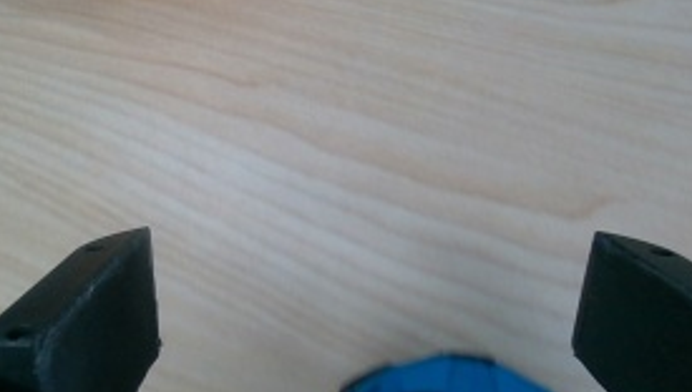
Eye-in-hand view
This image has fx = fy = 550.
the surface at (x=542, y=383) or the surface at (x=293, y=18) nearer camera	surface at (x=542, y=383)
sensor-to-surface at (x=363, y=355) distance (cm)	16.1
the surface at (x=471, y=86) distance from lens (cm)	21.1
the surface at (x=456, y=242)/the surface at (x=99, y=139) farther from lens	surface at (x=99, y=139)
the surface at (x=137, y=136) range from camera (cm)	20.9
